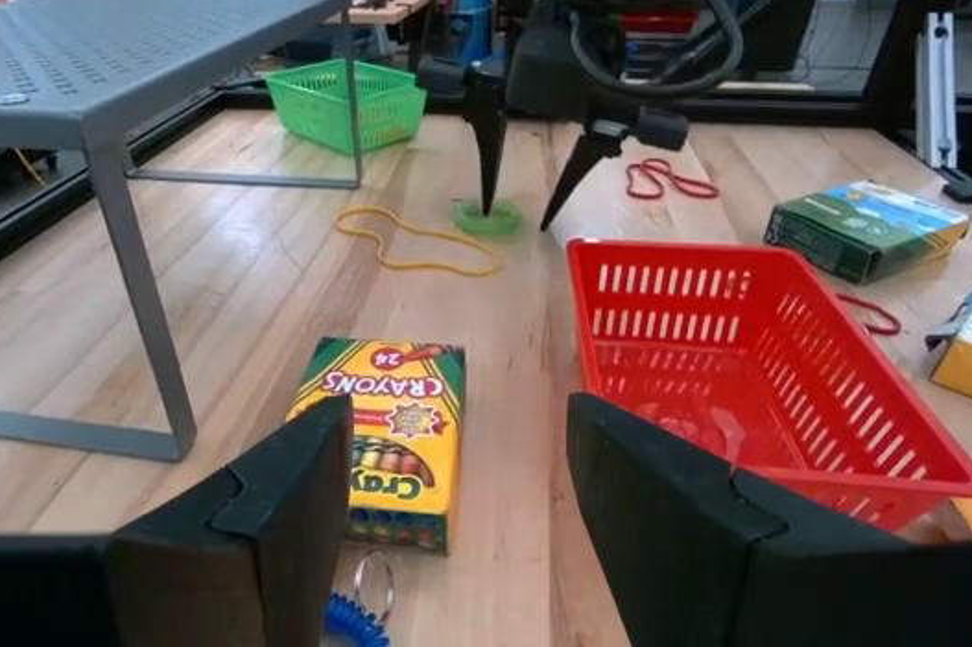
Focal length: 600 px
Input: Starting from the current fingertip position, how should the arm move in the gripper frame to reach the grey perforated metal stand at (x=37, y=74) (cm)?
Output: left by 15.3 centimetres, up by 6.7 centimetres, forward by 14.9 centimetres
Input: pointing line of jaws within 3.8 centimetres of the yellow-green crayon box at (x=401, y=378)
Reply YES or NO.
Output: NO
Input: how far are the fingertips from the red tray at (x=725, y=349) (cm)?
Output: roughly 26.2 centimetres
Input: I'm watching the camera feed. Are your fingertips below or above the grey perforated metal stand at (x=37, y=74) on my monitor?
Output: below
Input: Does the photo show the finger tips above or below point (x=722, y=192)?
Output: below
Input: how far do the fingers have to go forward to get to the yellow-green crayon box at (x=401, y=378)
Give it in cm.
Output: roughly 14.9 centimetres
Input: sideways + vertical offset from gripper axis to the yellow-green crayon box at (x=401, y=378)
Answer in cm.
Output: left by 1.4 centimetres, down by 6.2 centimetres
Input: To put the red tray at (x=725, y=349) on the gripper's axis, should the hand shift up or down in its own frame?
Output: down
